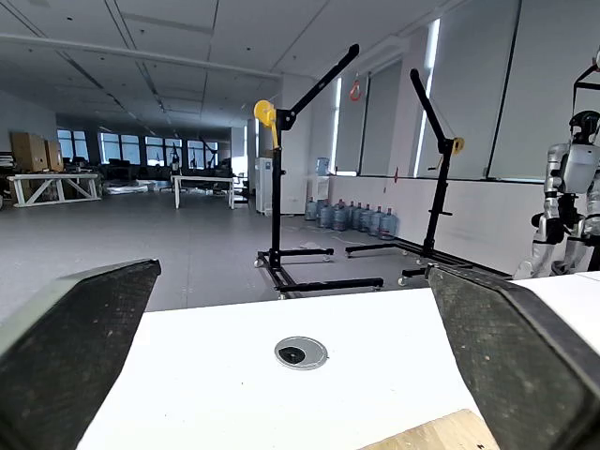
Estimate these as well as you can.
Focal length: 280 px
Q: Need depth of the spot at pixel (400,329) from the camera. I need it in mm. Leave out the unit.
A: 375
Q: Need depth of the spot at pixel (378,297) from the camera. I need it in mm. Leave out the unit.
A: 462
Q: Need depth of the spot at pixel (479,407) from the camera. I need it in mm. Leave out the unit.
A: 66
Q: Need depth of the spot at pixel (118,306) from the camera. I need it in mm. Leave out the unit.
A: 75
